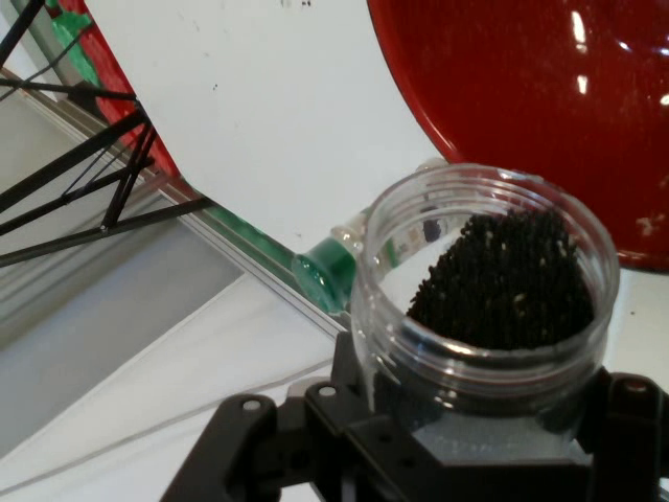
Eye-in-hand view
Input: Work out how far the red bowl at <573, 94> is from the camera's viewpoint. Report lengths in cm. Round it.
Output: 23 centimeters.
